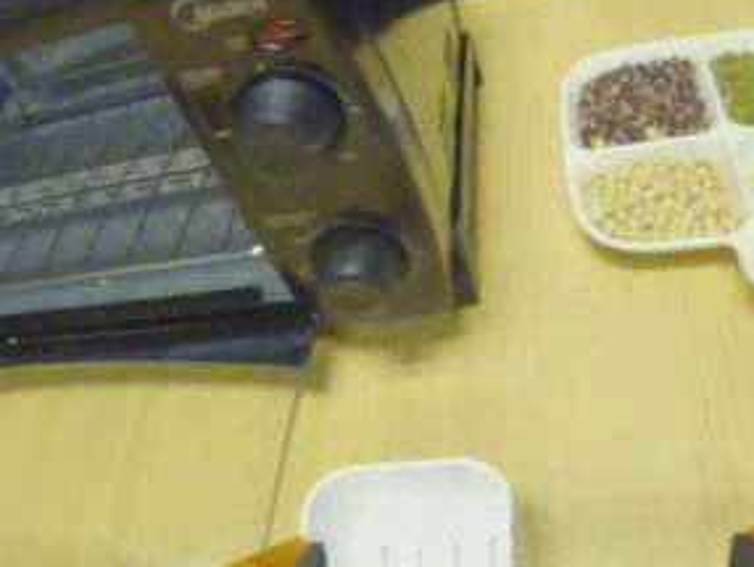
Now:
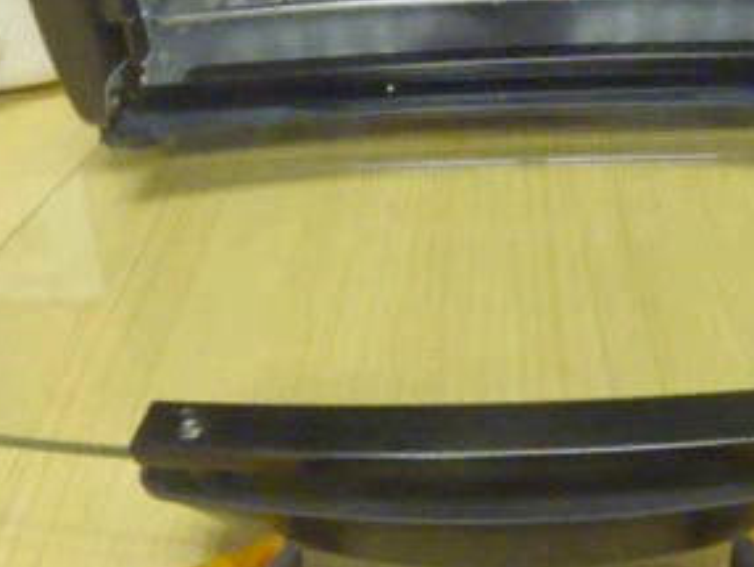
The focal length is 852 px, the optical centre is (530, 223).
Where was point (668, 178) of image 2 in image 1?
[185, 394]
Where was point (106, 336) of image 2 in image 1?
out of view
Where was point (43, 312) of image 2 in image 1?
out of view
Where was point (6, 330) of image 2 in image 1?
out of view
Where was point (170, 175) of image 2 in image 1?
out of view
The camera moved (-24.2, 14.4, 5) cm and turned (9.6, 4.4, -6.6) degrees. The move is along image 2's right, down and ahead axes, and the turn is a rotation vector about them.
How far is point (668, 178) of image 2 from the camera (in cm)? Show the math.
Match in image 1: (185, 394)
Lens distortion: too large to triangulate
Estimated depth ≈ 27.7 cm
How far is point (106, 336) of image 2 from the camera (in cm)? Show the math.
Match in image 1: out of view, so can't triangulate
Estimated depth ≈ 21.6 cm
